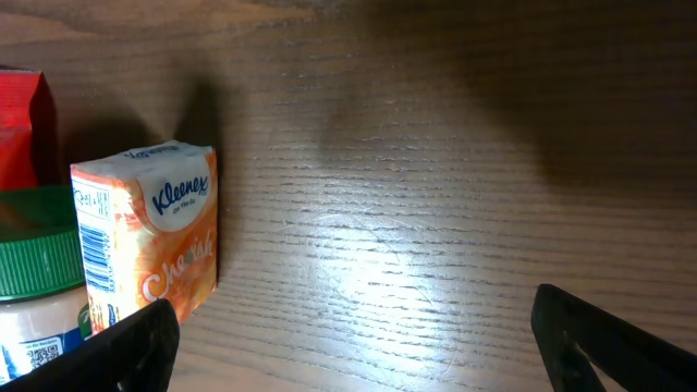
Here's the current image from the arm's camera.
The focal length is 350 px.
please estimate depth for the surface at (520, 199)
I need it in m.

It's about 0.130m away.

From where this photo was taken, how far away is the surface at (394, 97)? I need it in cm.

Its depth is about 13.1cm.

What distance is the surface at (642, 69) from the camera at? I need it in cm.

The camera is 11.0cm from the surface at (642, 69).

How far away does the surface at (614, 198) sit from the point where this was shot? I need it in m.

Depth: 0.122m.

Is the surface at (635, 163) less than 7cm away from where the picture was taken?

no

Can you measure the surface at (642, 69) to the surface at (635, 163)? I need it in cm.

About 3.0cm, straight-line.

